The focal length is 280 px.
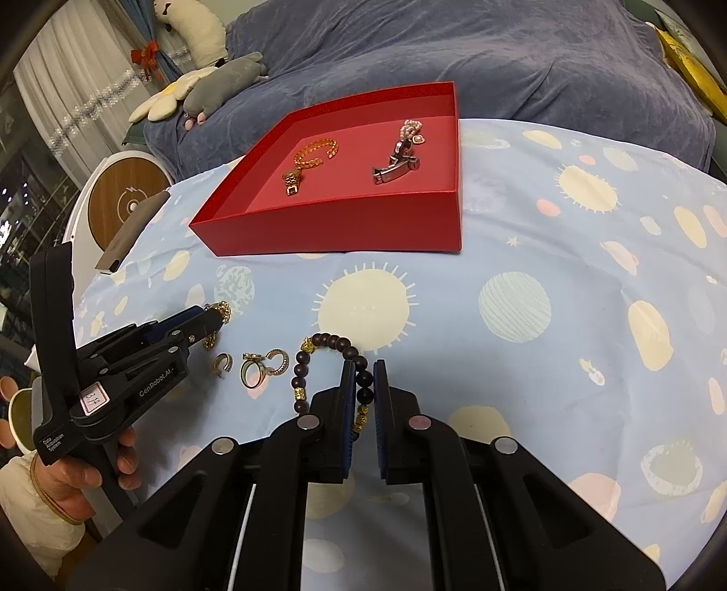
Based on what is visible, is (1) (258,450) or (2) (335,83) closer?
(1) (258,450)

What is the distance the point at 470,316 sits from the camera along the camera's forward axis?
15.5 cm

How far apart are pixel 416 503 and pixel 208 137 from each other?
1.202 meters

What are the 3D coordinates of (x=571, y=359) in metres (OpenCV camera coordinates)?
(0.115, 0.036, 0.121)

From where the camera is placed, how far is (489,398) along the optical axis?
0.127m

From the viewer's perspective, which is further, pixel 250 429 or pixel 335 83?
pixel 335 83

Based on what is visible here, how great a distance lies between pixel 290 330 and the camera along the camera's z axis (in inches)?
7.32

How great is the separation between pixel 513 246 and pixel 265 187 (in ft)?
0.934

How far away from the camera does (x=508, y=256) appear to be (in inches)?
6.62

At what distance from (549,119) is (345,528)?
0.842m

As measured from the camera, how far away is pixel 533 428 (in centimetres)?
11.0

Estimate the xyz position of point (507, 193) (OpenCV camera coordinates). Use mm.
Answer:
(117, -82, 195)

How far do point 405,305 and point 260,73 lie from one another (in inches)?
55.18

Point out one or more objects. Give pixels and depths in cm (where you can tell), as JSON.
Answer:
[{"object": "red box", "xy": [346, 223], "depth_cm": 18.1}, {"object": "dark bead bracelet", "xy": [318, 364]}, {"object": "gold watch", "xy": [311, 157], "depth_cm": 32.3}, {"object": "dark flat case", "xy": [132, 232], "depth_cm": 40.8}]

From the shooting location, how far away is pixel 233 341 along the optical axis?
195mm

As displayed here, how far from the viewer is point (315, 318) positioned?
186mm

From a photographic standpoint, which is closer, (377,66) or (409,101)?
(409,101)

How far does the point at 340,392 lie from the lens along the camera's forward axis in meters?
0.094
